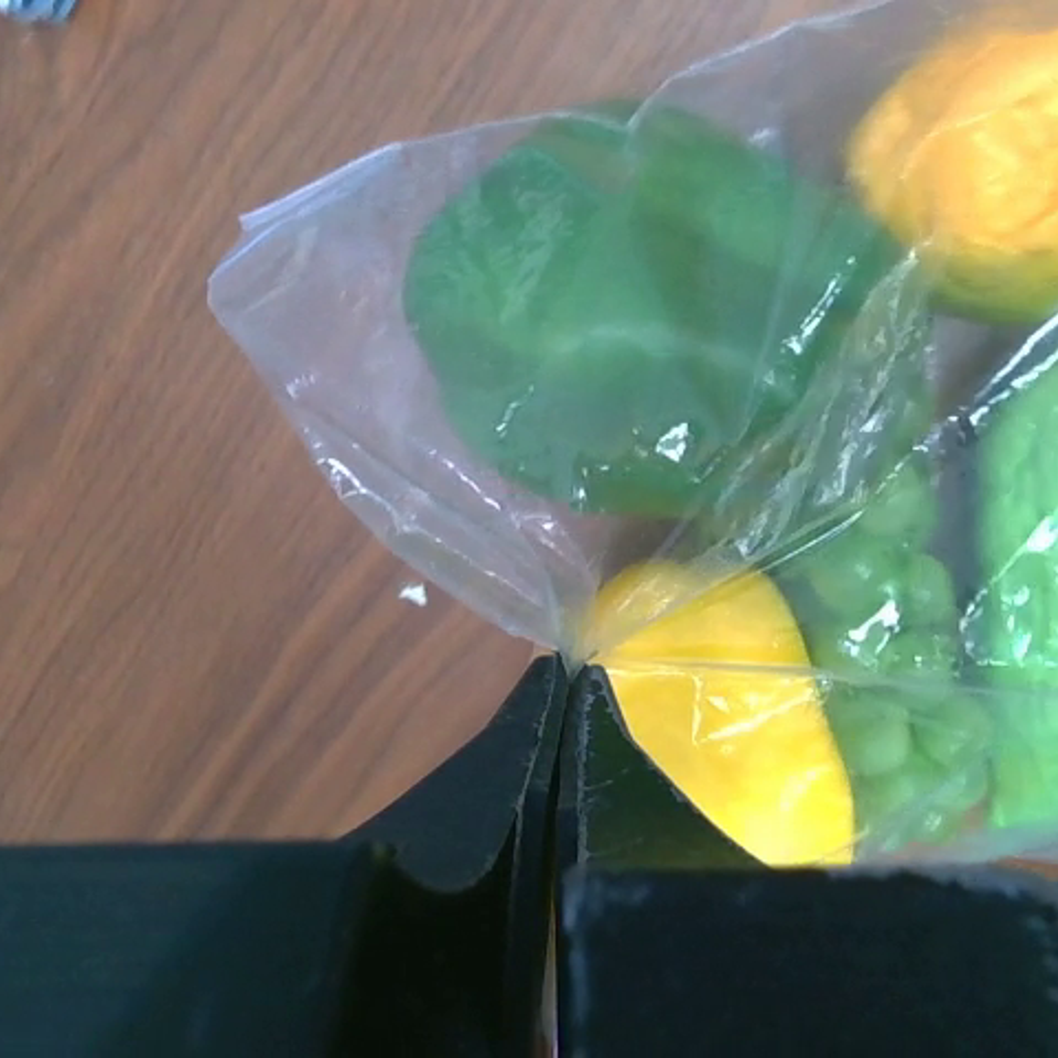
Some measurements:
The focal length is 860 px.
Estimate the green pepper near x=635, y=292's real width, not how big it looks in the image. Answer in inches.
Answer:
About 3.8 in across.
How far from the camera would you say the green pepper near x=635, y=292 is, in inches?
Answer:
That's 8.5 in.
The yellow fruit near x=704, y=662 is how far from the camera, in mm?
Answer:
About 191 mm.
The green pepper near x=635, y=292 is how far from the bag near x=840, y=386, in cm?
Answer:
My estimate is 5.6 cm.
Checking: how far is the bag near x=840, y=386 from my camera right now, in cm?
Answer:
It's about 21.1 cm away.
